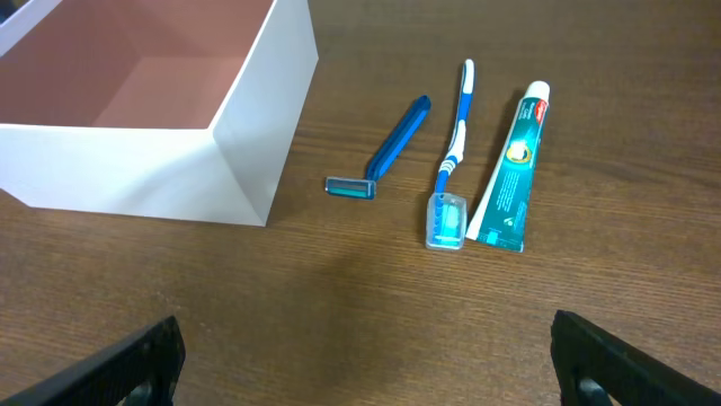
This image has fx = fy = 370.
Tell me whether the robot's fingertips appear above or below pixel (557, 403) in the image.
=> In the image, the robot's fingertips are above pixel (557, 403).
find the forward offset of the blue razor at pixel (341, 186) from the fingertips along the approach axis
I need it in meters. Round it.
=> I'd say 0.17 meters.
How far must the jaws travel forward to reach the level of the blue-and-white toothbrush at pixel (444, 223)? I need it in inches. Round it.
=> Estimated 5 inches.
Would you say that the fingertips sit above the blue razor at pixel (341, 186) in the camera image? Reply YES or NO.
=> NO.
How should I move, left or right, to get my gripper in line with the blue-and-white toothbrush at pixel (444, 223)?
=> Right, that's it.
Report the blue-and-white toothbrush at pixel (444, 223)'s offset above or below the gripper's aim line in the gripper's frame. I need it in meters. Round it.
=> Go 0.04 meters down.
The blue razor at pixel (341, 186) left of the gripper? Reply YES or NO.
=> YES
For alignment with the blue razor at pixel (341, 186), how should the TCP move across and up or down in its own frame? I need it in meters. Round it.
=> Go 0.01 meters left and 0.03 meters down.
